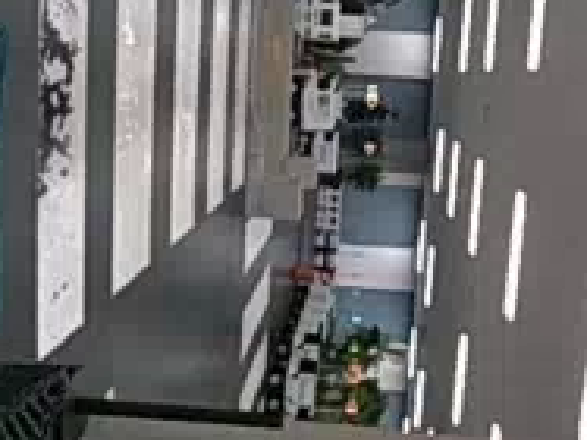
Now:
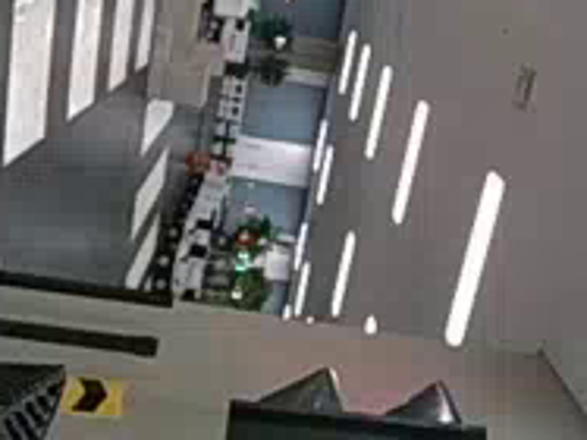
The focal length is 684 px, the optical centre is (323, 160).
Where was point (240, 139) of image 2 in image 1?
[340, 249]
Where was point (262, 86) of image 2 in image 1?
[357, 193]
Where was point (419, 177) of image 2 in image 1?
[526, 270]
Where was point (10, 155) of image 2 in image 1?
[119, 285]
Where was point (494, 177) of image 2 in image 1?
out of view
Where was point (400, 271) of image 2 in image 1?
[519, 372]
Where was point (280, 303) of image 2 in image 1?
[398, 415]
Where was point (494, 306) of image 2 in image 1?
out of view
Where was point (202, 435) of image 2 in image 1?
out of view
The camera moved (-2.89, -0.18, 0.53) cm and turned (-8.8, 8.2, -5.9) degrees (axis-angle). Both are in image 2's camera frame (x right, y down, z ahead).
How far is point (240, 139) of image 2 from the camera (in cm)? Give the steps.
In image 1: (340, 249)
Lens distortion: small
With the camera's turn undone = (340, 249) rotated by (8.8, -8.2, 5.9) degrees = (238, 140)
Shift in x = 238 - 240 = -2 px, too small to triangulate
Depth ~ 1406.2 cm
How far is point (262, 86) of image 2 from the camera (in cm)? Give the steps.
In image 1: (357, 193)
Lens distortion: small
With the camera's turn undone = (357, 193) rotated by (8.8, -8.2, 5.9) degrees = (261, 86)
Shift in x = 261 - 262 = -1 px, too small to triangulate
Depth ~ 1385.2 cm
